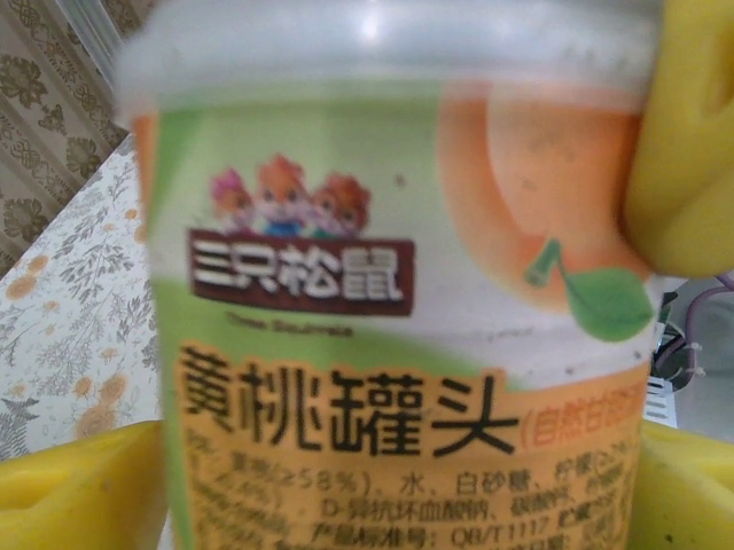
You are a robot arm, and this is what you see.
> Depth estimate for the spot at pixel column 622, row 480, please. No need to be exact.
It's about 6 cm away.
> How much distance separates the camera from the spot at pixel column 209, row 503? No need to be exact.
6 cm.
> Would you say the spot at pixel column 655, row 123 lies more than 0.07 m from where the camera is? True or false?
False
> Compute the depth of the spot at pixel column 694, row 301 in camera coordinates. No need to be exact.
Depth: 51 cm.
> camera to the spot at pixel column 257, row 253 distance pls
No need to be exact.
It's 5 cm away.
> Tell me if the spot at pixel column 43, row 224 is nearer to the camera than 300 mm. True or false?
False
